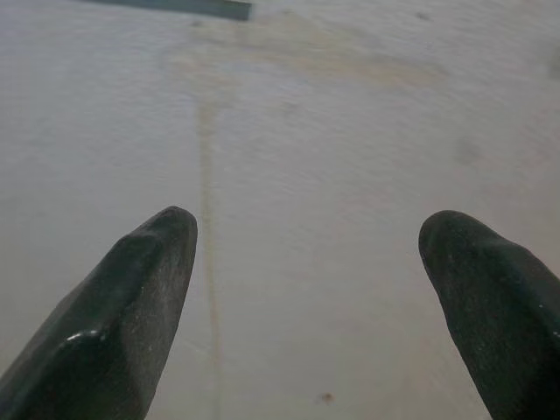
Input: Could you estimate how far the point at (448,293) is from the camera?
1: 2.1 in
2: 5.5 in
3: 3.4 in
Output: 3
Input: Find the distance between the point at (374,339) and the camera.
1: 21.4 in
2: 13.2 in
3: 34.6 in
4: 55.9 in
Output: 2
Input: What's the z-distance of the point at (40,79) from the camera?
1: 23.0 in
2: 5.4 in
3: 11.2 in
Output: 3
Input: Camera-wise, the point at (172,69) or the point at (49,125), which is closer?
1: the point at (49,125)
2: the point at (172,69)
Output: 2
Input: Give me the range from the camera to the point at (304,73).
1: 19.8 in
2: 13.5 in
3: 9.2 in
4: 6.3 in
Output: 3
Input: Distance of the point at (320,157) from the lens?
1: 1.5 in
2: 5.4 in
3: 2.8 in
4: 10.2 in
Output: 4
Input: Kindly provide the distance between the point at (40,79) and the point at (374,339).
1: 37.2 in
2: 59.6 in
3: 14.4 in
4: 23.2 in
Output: 3
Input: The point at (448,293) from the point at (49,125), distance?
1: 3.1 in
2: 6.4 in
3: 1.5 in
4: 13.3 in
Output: 4
